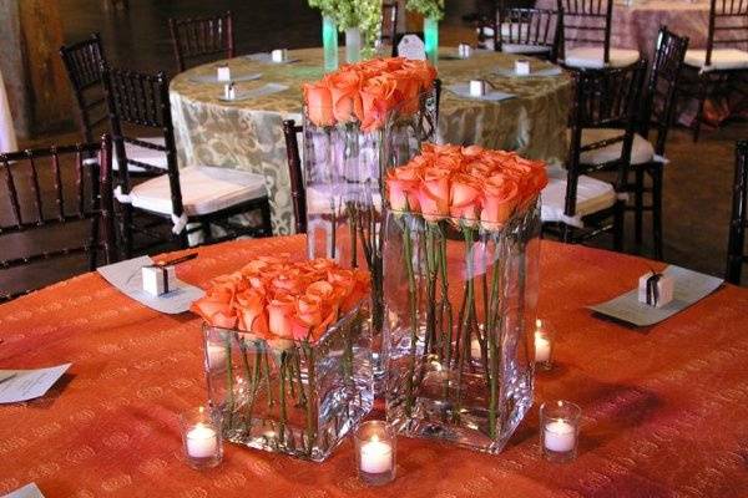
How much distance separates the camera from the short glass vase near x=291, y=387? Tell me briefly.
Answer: 6.4ft from the camera.
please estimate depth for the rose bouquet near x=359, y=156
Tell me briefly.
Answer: About 7.2ft.
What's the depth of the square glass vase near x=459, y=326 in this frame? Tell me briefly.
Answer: The square glass vase near x=459, y=326 sits about 6.6ft away.
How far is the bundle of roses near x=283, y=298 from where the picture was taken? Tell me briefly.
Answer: The camera is 6.2ft from the bundle of roses near x=283, y=298.
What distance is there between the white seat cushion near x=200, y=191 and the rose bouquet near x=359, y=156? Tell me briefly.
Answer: It's about 6.6ft.
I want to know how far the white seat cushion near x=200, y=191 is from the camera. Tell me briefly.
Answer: Around 13.6ft.
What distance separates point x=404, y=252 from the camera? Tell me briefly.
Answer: Looks like 6.5ft.
